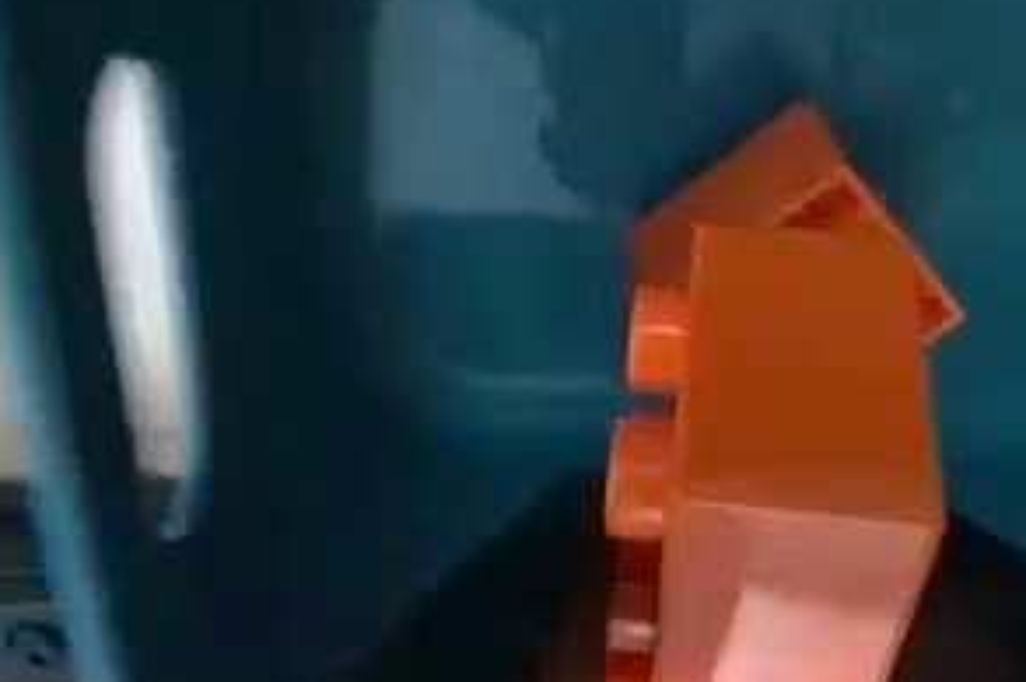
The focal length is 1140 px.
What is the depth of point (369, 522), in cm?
16.9
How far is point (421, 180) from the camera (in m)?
0.162
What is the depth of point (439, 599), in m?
0.078
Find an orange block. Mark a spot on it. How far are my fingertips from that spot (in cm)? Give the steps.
Where the fingertips would meet: at (721, 537), depth ≈ 11.0 cm
Orange block: at (754, 536), depth ≈ 8.2 cm
Ahead = object depth - fingertip depth = 8.2 - 11.0 = -2.8 cm
Right of the fingertips ≈ 0.0 cm
Down from the fingertips ≈ -0.5 cm
Total distance = sqrt(ahead^2 + right^2 + down^2) = sqrt((-2.8)^2 + 0.0^2 + (-0.5)^2) = 2.8 cm
